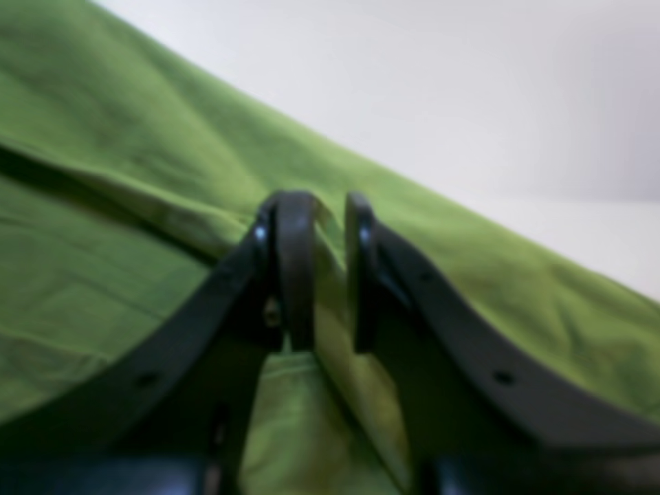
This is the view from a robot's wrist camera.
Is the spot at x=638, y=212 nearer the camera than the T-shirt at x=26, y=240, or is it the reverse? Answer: the T-shirt at x=26, y=240
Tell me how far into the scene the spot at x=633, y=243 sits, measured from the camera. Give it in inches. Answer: 8.0 inches
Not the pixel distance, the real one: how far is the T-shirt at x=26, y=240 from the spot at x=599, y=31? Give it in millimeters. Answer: 307 millimeters
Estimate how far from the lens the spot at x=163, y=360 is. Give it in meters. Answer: 0.062 meters
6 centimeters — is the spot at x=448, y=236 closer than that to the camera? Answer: nope
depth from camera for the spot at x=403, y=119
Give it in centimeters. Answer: 18.3 centimeters
